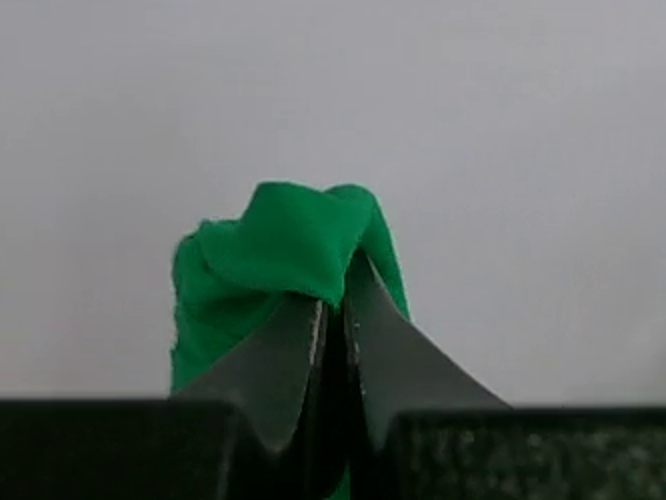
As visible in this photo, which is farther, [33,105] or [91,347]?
[91,347]

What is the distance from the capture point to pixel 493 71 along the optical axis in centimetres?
51.7

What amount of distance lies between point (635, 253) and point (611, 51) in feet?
0.586

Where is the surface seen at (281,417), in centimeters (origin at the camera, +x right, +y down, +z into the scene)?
(-0.5, 1.5, 7.5)

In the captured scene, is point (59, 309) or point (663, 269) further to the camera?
point (663, 269)

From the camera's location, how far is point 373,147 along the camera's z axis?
534mm

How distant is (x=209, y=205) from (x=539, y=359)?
12.42 inches

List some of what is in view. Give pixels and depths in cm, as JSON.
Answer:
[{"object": "green cloth", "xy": [281, 253], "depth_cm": 12.5}]

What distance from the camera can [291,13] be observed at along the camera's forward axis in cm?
47.3

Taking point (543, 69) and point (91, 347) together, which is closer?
point (543, 69)

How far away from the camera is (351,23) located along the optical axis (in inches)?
18.99

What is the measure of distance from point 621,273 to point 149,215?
374 millimetres

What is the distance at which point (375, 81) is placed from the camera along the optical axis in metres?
0.507

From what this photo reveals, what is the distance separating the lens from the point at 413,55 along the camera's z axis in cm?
50.1

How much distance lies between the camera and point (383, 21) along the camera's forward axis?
1.591 ft

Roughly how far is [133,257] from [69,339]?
0.085 meters

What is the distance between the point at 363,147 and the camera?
533 mm

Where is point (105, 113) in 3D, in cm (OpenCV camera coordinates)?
(-14.4, -8.7, 49.0)
